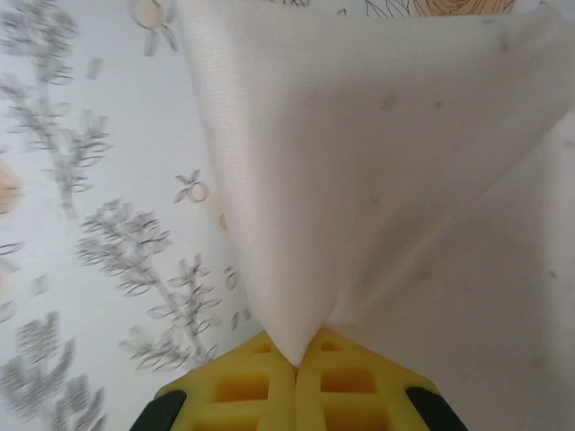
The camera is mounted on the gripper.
Straight-line distance, the spot at pixel (266,285) to the spot at pixel (412,180) in centimeters? Number only. Answer: 6.7
If I'm looking through this camera, how far away is the spot at pixel (70,252) in centimeters? Number only. Answer: 10.1
How far does the spot at pixel (13,101) lie from the point of view of this shot in centimeters? Number only. Answer: 9.2
